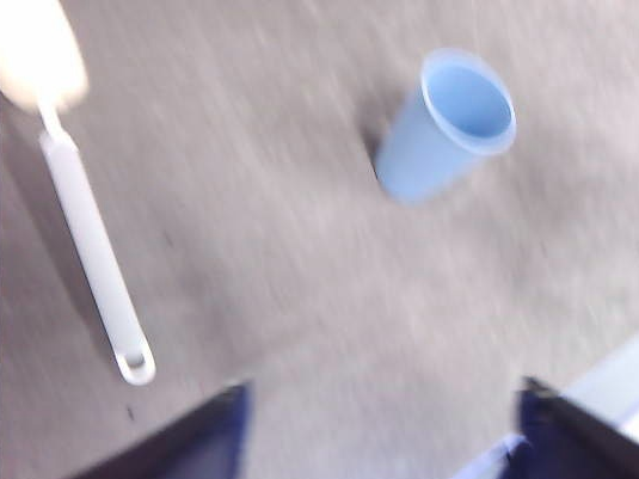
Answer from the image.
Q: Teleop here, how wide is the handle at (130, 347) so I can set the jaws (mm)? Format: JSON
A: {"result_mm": 20}
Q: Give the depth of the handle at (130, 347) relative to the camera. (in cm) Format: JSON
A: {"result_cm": 33.4}
